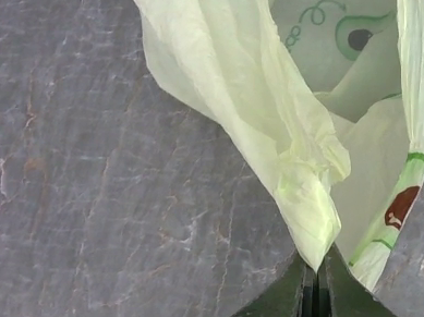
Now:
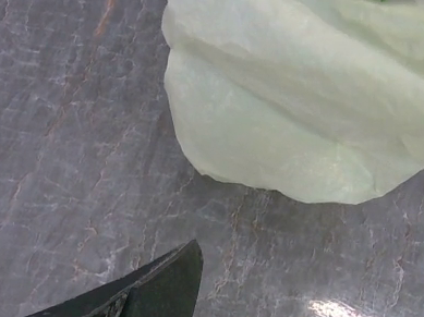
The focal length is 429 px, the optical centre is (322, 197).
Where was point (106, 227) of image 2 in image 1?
[185, 194]
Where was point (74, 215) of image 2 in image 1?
[156, 185]
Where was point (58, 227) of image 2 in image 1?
[143, 198]
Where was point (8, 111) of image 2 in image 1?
[91, 93]
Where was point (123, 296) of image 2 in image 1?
on the gripper
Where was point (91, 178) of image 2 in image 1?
[167, 147]
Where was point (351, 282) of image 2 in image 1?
out of view
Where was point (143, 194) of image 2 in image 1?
[217, 158]
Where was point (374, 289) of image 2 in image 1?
out of view
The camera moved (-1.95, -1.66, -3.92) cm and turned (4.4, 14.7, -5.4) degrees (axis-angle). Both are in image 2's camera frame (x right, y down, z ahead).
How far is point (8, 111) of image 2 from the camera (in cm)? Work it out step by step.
Match in image 1: (91, 93)
Lens distortion: too large to triangulate
Depth ≈ 36.4 cm
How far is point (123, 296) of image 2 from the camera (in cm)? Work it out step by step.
Match in image 1: it moves with the camera, so can't triangulate
Depth ≈ 9.3 cm
